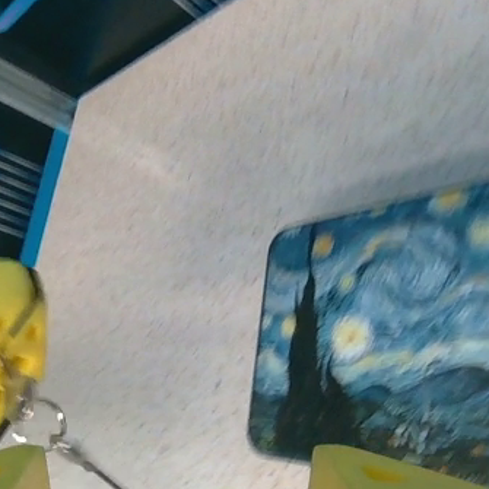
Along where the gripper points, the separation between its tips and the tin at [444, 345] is 5.2 inches.
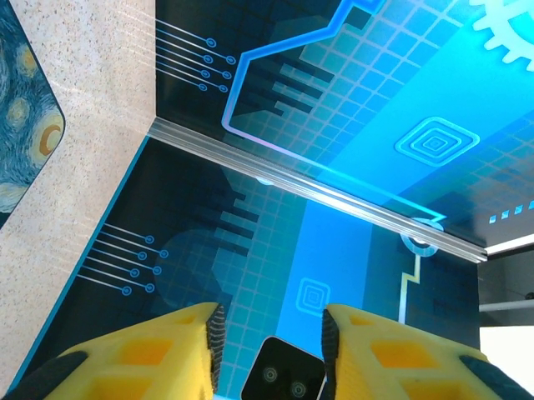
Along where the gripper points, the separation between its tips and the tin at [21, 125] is 3.6 inches.
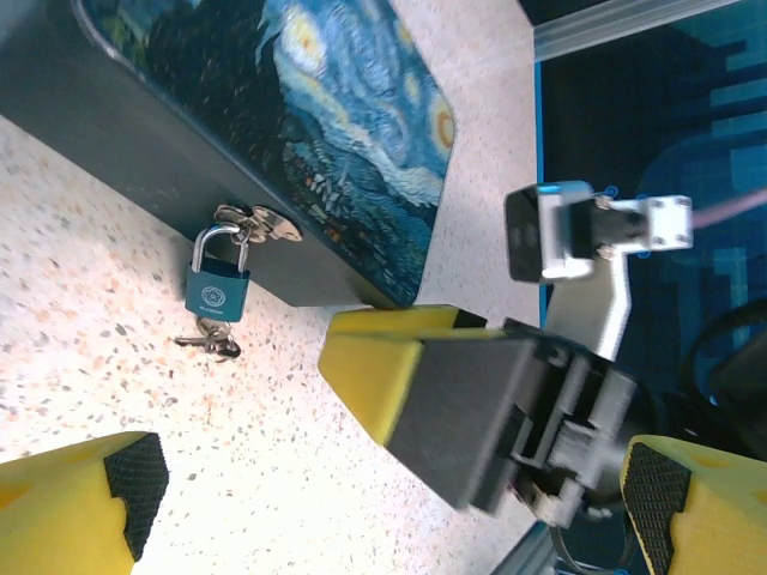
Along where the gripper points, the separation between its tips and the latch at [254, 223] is 3.8 inches.
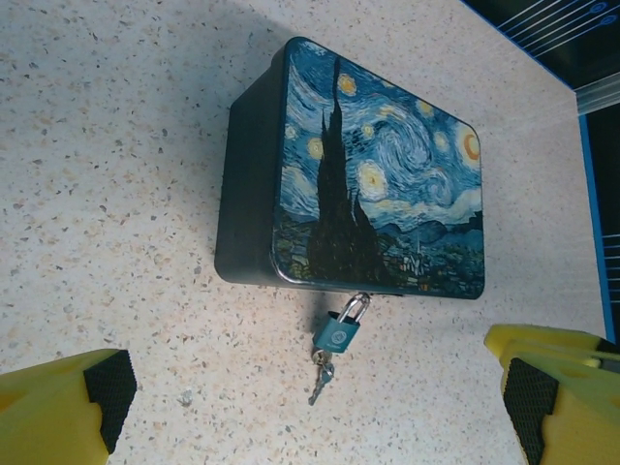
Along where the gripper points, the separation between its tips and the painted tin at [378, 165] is 5.6 inches.
